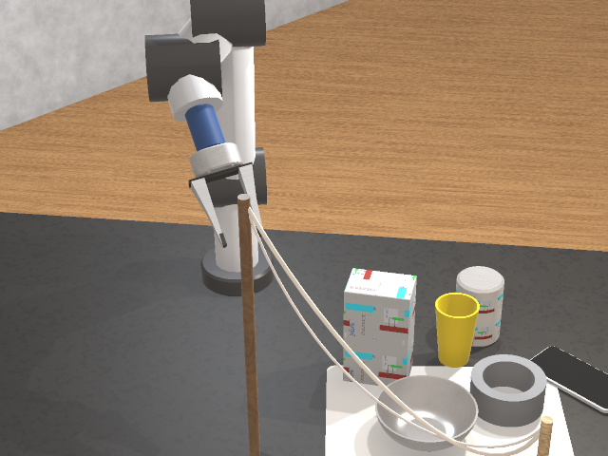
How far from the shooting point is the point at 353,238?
6.994 ft

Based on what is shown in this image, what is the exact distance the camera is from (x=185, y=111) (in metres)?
1.654

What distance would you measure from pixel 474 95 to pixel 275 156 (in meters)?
0.847

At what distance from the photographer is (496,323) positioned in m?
1.834

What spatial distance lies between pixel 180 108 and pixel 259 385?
0.442 metres

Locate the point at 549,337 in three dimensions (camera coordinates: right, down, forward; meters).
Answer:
(0.394, 0.176, 1.869)

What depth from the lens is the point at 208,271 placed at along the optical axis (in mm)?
1982

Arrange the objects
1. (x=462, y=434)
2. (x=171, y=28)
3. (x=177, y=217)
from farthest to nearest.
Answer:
1. (x=171, y=28)
2. (x=177, y=217)
3. (x=462, y=434)

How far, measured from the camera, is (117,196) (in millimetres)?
3619

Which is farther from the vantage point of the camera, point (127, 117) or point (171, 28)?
point (171, 28)

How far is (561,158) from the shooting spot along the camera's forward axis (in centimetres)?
380.3

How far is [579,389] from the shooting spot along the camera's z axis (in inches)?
68.55

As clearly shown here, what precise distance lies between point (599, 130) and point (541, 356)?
2.313 meters

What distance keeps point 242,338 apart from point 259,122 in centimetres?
224.6

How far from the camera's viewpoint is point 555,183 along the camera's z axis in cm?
365.7

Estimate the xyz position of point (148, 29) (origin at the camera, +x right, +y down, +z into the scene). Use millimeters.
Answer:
(-576, -735, 4325)

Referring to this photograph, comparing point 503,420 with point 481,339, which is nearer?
point 503,420

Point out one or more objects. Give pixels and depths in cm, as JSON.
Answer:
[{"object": "box", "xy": [379, 325], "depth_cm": 170.8}, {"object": "cup", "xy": [455, 328], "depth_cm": 175.5}]
